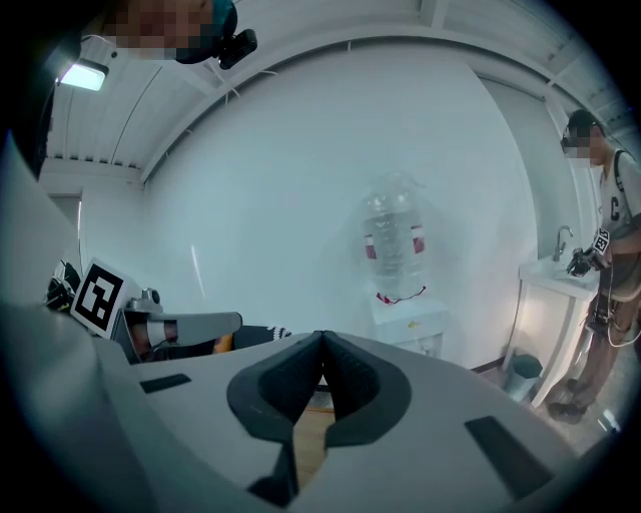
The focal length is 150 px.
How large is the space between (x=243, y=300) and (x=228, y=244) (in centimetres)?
43.3

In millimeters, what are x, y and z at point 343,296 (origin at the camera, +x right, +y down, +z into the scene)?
(116, 221, 853)

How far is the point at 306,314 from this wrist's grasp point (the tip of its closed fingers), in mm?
883

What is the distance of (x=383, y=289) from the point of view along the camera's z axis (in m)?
0.604

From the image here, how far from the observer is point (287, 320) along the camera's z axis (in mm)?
972

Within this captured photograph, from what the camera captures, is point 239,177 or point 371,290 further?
point 239,177

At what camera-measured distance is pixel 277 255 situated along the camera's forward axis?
93.1 cm

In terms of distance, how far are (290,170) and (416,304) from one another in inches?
38.22

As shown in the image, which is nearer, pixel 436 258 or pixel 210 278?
pixel 436 258

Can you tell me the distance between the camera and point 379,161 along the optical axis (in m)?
0.707

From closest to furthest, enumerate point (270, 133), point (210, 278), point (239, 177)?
point (270, 133) < point (239, 177) < point (210, 278)

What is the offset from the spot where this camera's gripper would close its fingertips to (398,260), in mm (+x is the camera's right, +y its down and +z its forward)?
(283, -45, 414)

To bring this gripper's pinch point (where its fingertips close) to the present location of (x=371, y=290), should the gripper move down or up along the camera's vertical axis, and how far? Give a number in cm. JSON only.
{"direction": "down", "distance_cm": 12.5}

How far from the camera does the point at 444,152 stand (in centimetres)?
60.1

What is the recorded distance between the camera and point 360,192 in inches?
29.81

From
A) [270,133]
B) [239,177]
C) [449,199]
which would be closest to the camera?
[449,199]

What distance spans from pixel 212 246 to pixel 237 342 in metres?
0.793

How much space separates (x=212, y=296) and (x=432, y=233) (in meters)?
1.682

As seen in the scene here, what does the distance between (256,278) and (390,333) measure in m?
0.874

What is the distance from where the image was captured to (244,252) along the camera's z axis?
998mm

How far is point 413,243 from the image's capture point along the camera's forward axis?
496 millimetres

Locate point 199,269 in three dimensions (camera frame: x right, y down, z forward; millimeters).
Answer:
(-1128, 101, 1158)

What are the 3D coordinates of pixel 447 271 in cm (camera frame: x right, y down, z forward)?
(66.7, 7.0, 67.7)

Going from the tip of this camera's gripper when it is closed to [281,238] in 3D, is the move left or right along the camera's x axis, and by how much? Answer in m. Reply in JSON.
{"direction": "left", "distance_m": 0.247}

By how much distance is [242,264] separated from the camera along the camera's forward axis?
1.013m

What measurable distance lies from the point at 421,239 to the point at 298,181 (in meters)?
0.721
